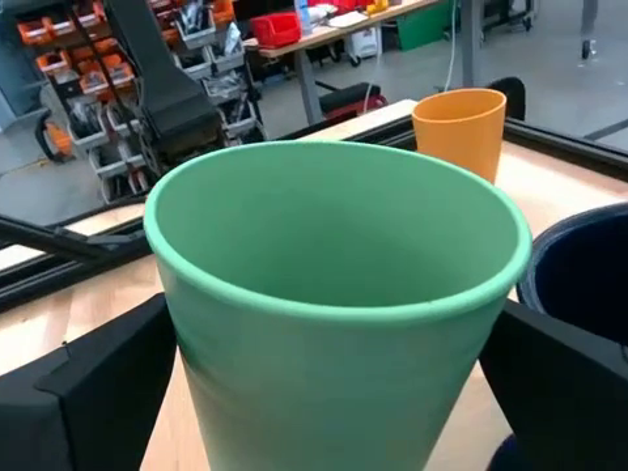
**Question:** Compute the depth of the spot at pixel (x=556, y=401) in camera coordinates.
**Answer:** 7.9 cm

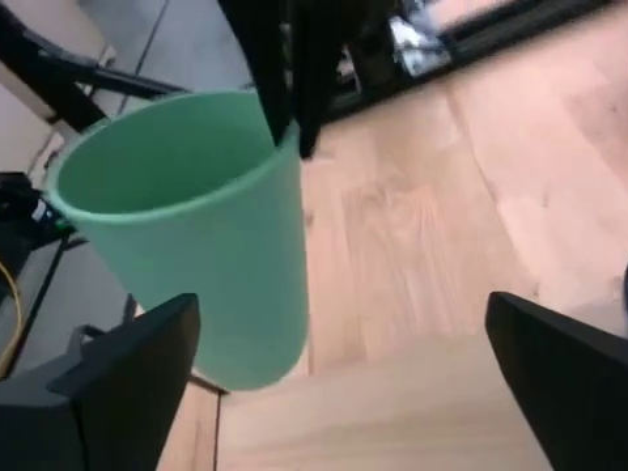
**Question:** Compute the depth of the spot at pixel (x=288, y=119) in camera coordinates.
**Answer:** 14.0 cm

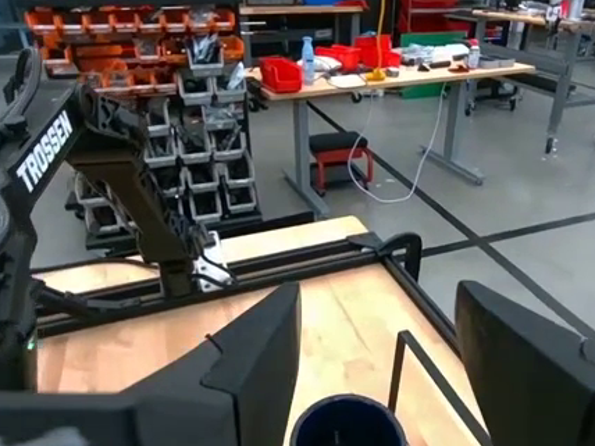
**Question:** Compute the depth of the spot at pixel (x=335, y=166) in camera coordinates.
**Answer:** 297.1 cm

